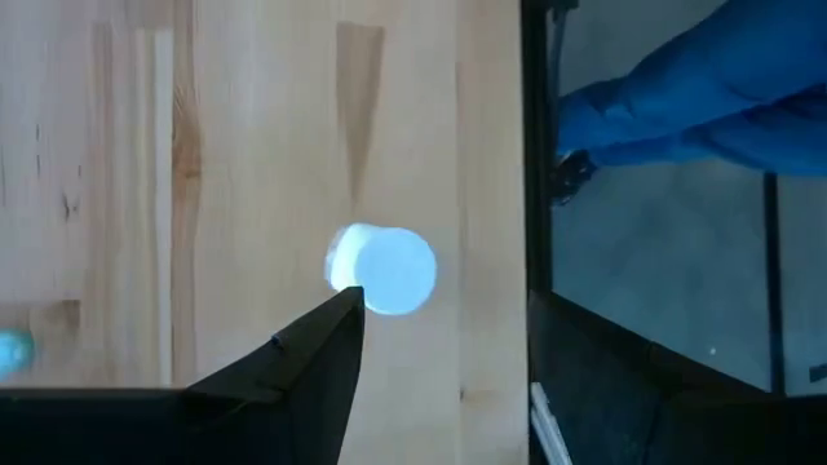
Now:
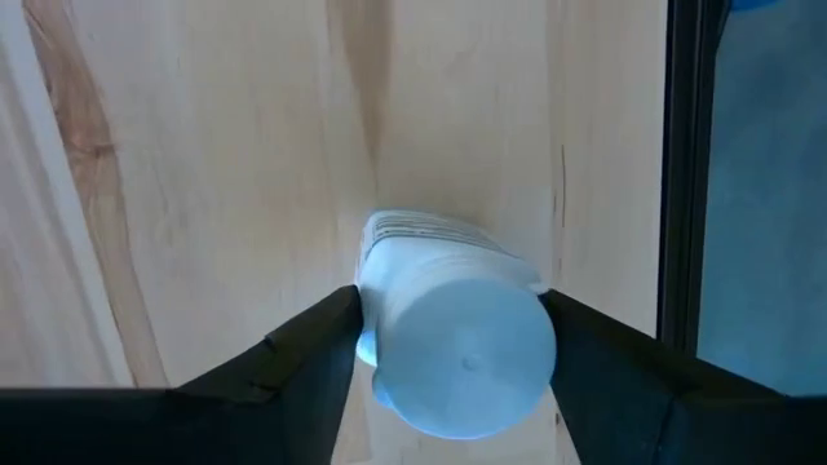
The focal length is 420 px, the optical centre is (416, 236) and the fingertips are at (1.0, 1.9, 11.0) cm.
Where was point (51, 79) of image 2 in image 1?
[176, 131]
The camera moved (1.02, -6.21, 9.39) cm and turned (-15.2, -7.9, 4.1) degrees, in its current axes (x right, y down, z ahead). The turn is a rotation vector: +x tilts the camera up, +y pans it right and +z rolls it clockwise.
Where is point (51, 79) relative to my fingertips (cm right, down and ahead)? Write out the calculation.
Same point in image 1: (176, 131)
Lens distortion: small
With the camera's turn undone = (176, 131) rotated by (15.2, 7.9, -4.1) degrees = (218, 31)
Disparity in x = 218 - 51 = 167 px
Pixels from centre = 218 - 416 = -198 px
Depth = (focal length * move right - pixels from centre * move ahead) / disparity = (420 * 1.02 - (-198) * 9.39) / 167 = (428.4 - (-1859.22)) / 167 = 2287.62 / 167 = 13.7 cm
Right of the camera ~ -12.1 cm
Down from the camera ~ -5.2 cm
From the fingertips = (right, down, depth) - fingertips = (-12.1, -5.2, 13.7) - (1.0, 1.9, 11.0) = (-13.1, -7.1, 2.7) cm
Between the fingers? no
